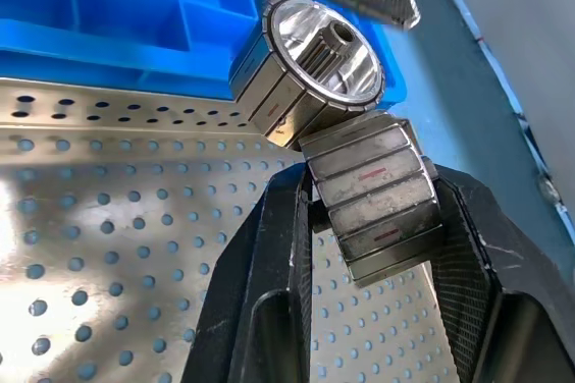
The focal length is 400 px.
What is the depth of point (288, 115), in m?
0.093
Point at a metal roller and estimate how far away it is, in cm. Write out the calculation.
Position in the image: (309, 52)
Endpoints: (248, 48), (371, 109)
Apparent span = sqrt((371 - 248)^2 + (109 - 48)^2) = 137 px
True span: about 3.2 cm
Depth = focal length * true span / apparent span = 400 * 3.2 / 137 = 9.3 cm
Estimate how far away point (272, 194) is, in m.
0.079
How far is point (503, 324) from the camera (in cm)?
6.1
